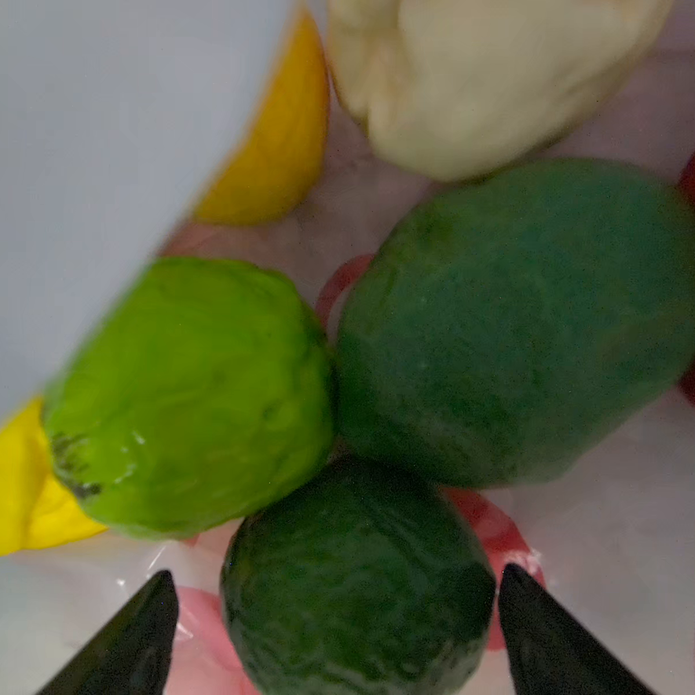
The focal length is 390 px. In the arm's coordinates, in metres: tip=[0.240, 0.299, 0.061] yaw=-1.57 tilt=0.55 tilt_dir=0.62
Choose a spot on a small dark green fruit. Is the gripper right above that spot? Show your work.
Small dark green fruit: pixel (356, 578)
Spot straight below the gripper: (327, 585)
Gap right in the picture ≈ 0.010 m
Gap up in the picture ≈ 0.008 m
Picture right, in the arm's axes = (cos(yaw), sin(yaw)) = (cos(-1.57), sin(-1.57)) = (0.001, -1.000)
Picture up, in the arm's axes = (-sin(yaw), cos(yaw)) = (1.000, 0.001)
Move = gap right * picture right + gap up * picture up = 0.010 * (0.001, -1.000) + 0.008 * (1.000, 0.001) = (0.008, -0.010) m
Target = tip + move = (0.240, 0.299) + (0.008, -0.010) = (0.248, 0.289) m
Length of the move = sqrt(0.008^2 + (-0.010)^2) = 0.013 m
Lined up (within 0.02 m)? 0.013 < 0.02, so yes
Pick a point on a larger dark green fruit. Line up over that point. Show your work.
Larger dark green fruit: pixel (526, 325)
Spot straight below the gripper: (327, 585)
Gap right in the picture ≈ 0.042 m
Gap up in the picture ≈ 0.057 m
Picture right, in the arm's axes = (cos(yaw), sin(yaw)) = (cos(-1.57), sin(-1.57)) = (0.001, -1.000)
Picture up, in the arm's axes = (-sin(yaw), cos(yaw)) = (1.000, 0.001)
Move = gap right * picture right + gap up * picture up = 0.042 * (0.001, -1.000) + 0.057 * (1.000, 0.001) = (0.057, -0.042) m
Target = tip + move = (0.240, 0.299) + (0.057, -0.042) = (0.297, 0.257) m
Length of the move = sqrt(0.057^2 + (-0.042)^2) = 0.071 m
Lined up to begin with (within 0.02 m)? 0.071 >= 0.02, so no
